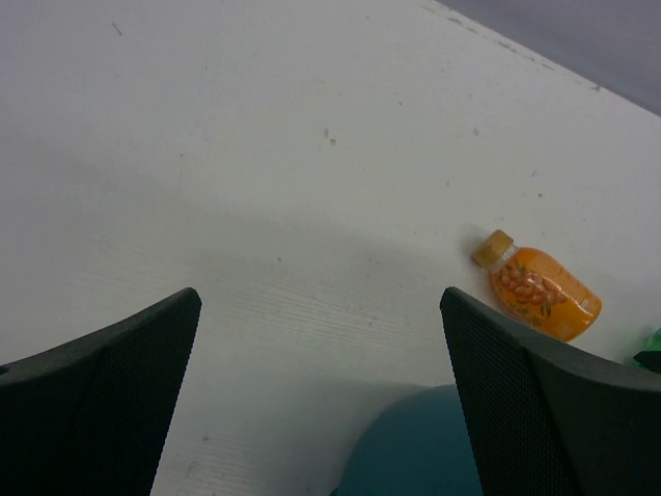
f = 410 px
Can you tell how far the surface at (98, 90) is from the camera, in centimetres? 34.4 cm or so.
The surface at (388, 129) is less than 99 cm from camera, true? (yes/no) Yes.
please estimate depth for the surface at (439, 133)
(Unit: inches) Estimated at 17.6 in.
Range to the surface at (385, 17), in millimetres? Roughly 463 mm from the viewpoint.
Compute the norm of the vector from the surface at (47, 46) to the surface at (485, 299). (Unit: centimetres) Estimated: 46.1 cm.
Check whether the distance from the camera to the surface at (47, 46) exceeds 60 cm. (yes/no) No.
